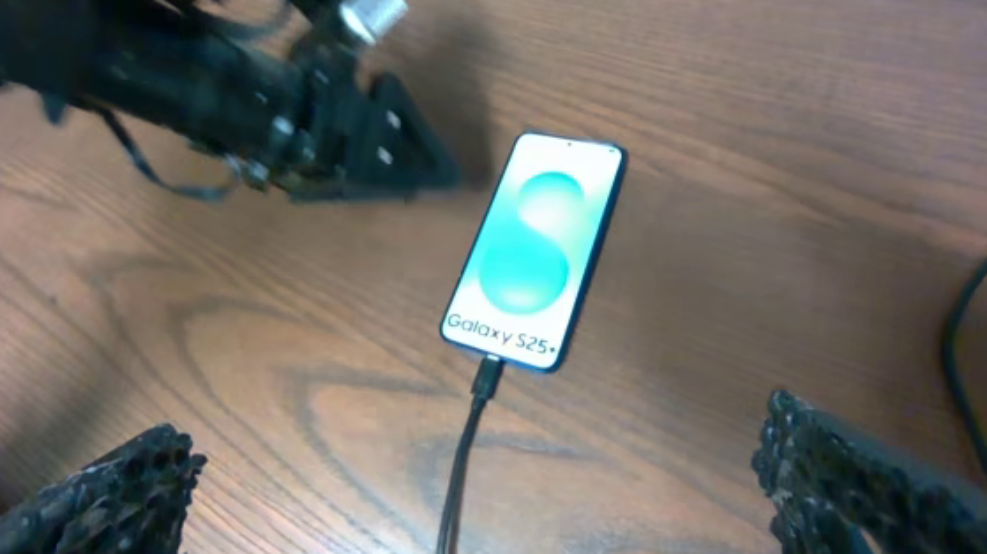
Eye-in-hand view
the phone left-right offset from the fingertips	right by 1.9 in
fingers to the phone forward along the gripper's axis	10.0 in
